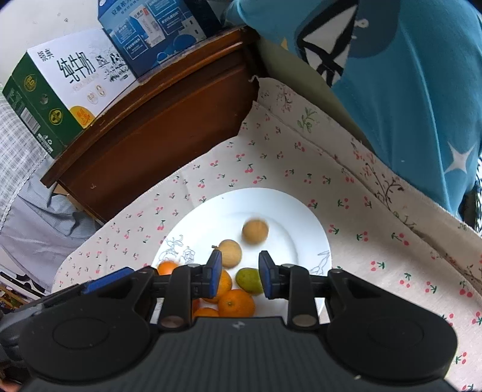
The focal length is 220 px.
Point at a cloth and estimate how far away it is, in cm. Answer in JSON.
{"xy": [375, 226], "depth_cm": 17.6}
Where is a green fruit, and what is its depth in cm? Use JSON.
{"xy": [248, 279], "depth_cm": 18.5}
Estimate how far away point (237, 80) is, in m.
0.322
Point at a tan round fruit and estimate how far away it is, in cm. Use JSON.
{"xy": [255, 229], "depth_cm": 22.2}
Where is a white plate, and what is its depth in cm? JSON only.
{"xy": [297, 237], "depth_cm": 20.8}
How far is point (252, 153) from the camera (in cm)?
33.5
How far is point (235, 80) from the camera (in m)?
0.320
